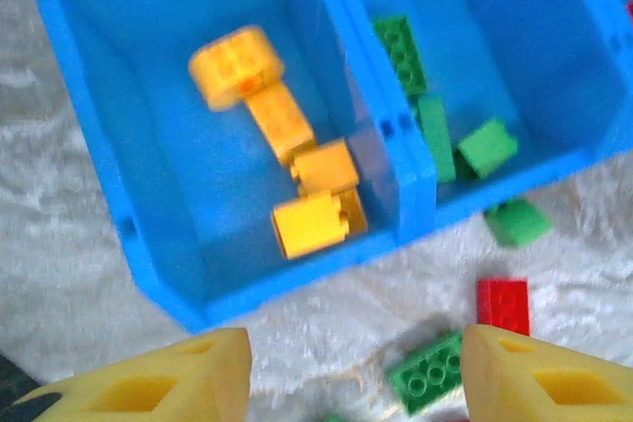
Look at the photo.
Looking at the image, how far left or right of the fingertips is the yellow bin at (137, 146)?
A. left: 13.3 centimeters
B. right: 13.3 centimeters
A
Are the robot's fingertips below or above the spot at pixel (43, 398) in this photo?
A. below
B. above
B
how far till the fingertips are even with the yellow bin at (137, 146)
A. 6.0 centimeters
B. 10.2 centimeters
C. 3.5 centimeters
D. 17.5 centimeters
D
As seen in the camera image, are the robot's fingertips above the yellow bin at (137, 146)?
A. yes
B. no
B
